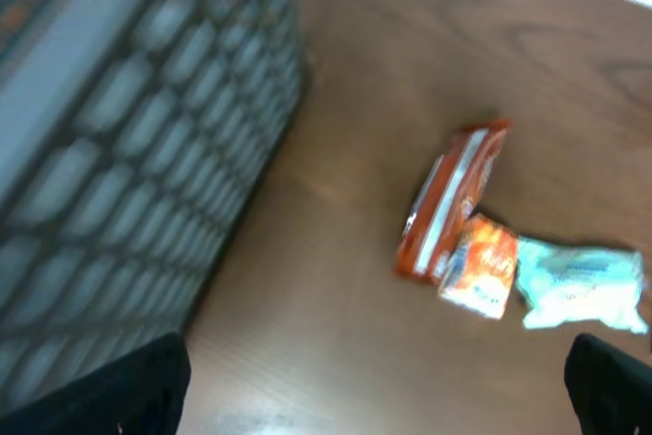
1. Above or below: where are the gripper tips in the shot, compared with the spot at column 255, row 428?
In the shot, the gripper tips are above the spot at column 255, row 428.
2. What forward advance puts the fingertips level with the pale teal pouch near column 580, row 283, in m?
About 0.197 m, forward only.
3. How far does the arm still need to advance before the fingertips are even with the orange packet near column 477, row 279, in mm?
The orange packet near column 477, row 279: 201 mm.
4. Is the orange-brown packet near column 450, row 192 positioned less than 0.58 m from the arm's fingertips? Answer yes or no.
Yes
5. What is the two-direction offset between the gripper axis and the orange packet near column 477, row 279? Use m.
The in-plane displacement from the gripper axis to the orange packet near column 477, row 279 amounts to 0.086 m right and 0.118 m down.
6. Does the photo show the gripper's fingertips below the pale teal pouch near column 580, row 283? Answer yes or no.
Yes.
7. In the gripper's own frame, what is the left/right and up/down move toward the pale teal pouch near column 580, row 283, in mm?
In the gripper frame, pointing the fingers straight at the pale teal pouch near column 580, row 283 calls for a shift of 171 mm right and 119 mm down.
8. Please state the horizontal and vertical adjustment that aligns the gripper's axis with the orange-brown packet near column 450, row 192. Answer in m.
To line the gripper up with the orange-brown packet near column 450, row 192 in its own frame, it should move 0.067 m right and 0.060 m down.
